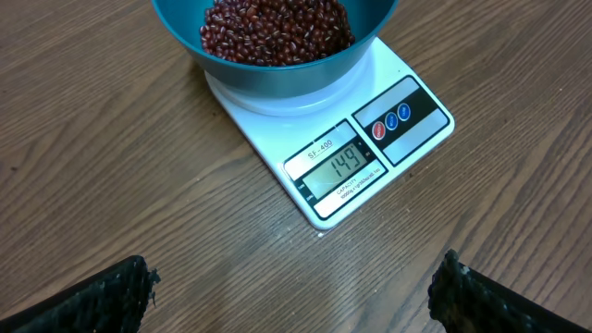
Operator: Length of the display located at (346, 162)? Report lengths in m. No need to be exact.
Robot: 0.05
Operator: Planning a pinch grasp on the display located at (346, 162): how wide is it? Report lengths in m. No need to be exact.
Robot: 0.02
Operator: Find the depth of the display located at (346, 162). Report lengths in m. No need to be exact.
Robot: 0.24
